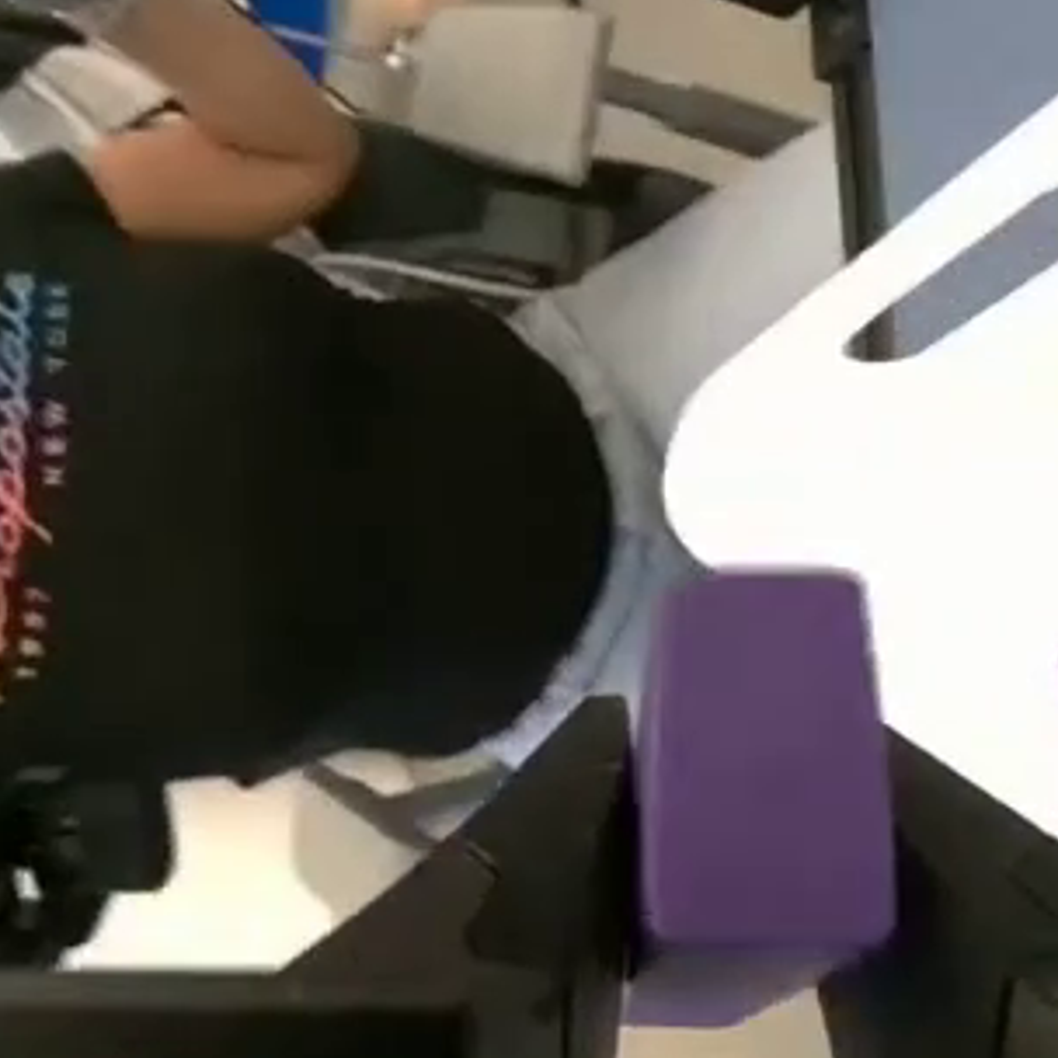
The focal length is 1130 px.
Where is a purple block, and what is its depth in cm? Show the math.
Pixel: (763, 767)
Edges: (635, 798), (889, 798)
Apparent size = 889 - 635 = 254 px
Physical size ≈ 1.7 cm
Depth = focal length · physical size / apparent size = 1130 · 1.7 / 254 = 7.6 cm
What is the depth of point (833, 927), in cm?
7.1
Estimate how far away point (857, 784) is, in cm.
7.4
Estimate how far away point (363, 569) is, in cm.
59.1
